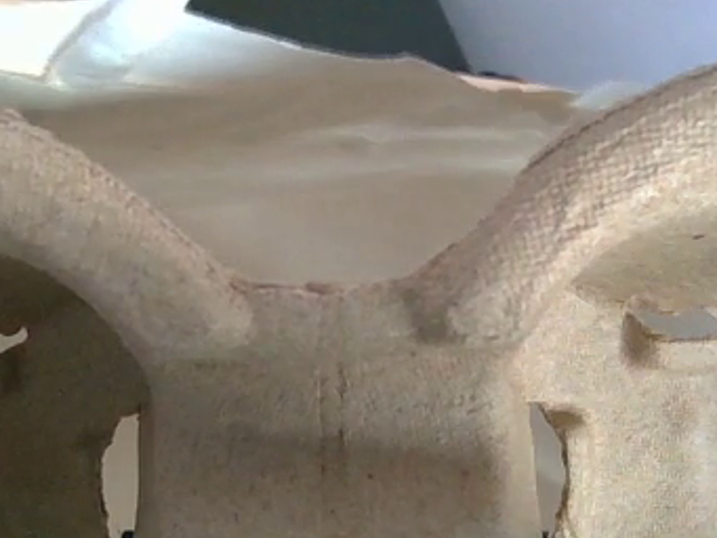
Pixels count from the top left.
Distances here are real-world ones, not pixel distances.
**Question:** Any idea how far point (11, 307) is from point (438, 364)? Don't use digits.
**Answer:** five centimetres

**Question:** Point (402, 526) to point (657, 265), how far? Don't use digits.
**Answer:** four centimetres

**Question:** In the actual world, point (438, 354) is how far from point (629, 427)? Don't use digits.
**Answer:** four centimetres

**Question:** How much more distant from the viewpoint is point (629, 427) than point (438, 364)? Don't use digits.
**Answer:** three centimetres

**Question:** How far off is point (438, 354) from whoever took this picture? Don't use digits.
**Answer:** eight centimetres

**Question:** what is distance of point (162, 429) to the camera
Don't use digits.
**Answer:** seven centimetres

